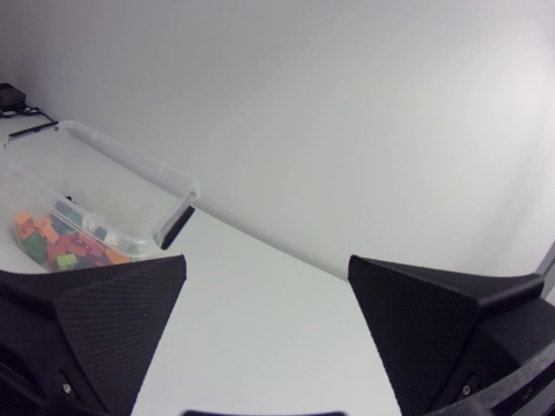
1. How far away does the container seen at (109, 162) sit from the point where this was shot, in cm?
36.1 cm.
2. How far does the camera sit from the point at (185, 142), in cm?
It's about 60.7 cm away.
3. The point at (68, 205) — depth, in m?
About 0.196 m from the camera.
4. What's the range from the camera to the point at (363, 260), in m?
It's 0.092 m away.
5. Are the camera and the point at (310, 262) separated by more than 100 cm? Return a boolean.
false
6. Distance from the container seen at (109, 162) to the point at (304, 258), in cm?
About 50.8 cm apart.
